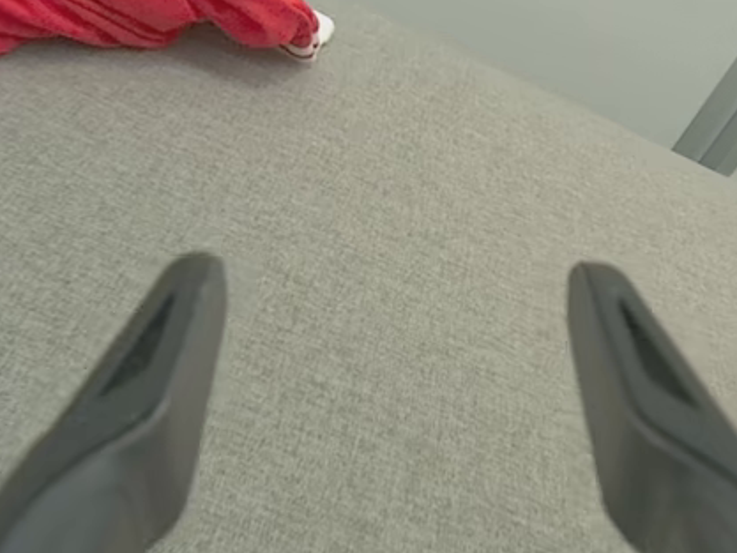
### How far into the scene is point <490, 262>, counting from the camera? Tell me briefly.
0.309 meters or so.

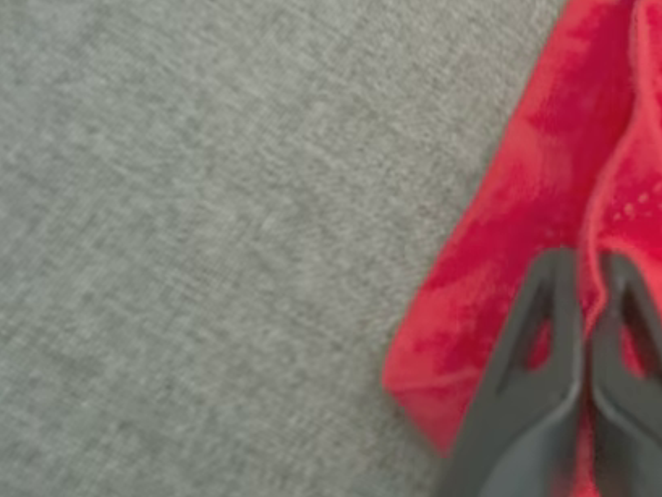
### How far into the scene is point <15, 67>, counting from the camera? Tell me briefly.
0.107 meters or so.

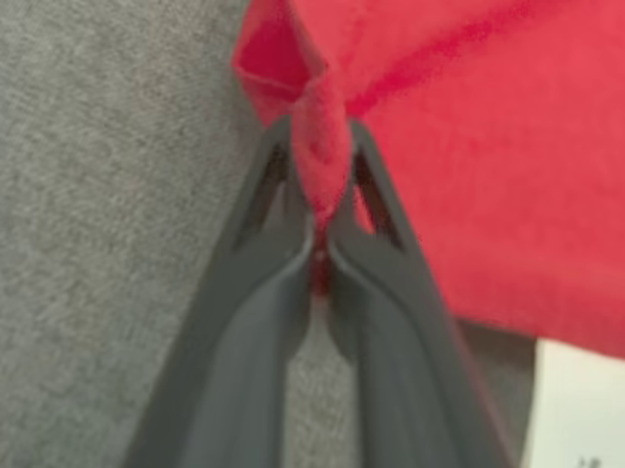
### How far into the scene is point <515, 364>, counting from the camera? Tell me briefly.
0.137 meters or so.

